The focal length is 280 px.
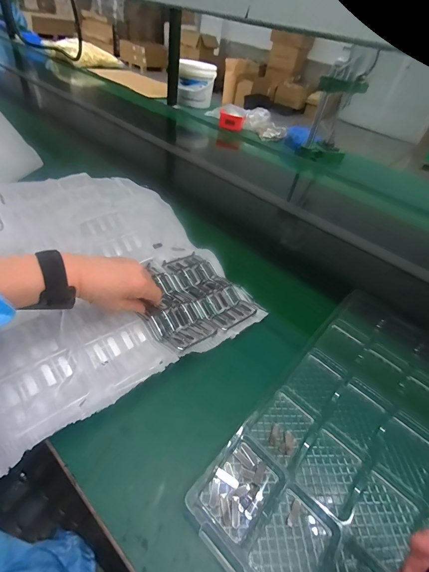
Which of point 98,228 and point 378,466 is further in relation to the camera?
point 98,228

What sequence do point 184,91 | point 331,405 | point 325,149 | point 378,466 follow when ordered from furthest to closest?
1. point 184,91
2. point 325,149
3. point 331,405
4. point 378,466

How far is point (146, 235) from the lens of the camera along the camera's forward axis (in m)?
0.56

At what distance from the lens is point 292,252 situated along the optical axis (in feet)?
5.29

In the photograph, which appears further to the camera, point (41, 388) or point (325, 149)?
point (325, 149)

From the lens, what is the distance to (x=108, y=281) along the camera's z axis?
0.34 meters

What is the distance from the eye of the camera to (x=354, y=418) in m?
0.41

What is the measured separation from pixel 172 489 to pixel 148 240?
40.2cm

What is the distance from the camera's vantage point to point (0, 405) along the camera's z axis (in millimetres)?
318

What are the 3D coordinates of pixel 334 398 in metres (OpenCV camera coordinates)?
(0.185, 0.172, 0.432)

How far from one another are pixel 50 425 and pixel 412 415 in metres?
0.48

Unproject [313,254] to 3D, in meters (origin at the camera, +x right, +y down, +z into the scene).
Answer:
(0.559, -0.180, 1.598)

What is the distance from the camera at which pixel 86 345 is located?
382 millimetres

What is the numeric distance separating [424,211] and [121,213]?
1.64m

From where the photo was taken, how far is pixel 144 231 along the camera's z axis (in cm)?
56.1

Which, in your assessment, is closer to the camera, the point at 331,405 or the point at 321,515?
the point at 321,515

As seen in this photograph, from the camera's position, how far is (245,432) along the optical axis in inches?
14.68

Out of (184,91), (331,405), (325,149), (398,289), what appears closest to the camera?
(331,405)

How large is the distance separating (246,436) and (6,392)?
29.5cm

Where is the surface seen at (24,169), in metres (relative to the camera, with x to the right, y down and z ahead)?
(-0.562, -0.342, 0.832)

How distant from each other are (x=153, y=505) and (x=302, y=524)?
166 mm

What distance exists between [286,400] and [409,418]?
182mm

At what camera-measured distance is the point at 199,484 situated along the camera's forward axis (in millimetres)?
311
